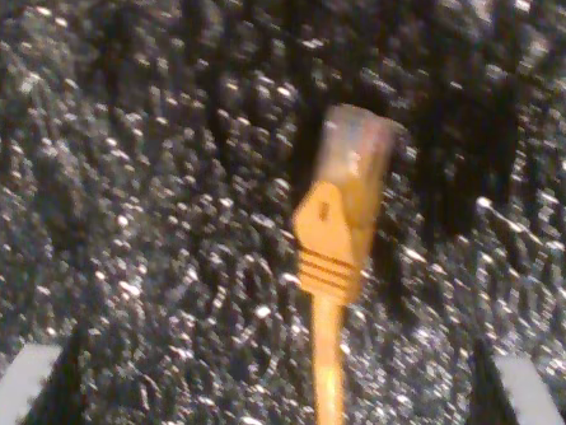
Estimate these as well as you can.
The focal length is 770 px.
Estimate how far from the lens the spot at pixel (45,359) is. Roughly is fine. about 0.11 meters
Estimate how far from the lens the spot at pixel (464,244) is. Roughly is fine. about 0.16 meters
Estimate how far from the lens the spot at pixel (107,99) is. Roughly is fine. about 0.15 meters
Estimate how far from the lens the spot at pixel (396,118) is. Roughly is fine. about 0.15 meters
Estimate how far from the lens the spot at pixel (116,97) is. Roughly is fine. about 0.15 meters
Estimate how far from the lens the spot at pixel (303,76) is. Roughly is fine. about 0.14 meters
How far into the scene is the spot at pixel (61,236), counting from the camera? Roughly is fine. about 0.16 meters
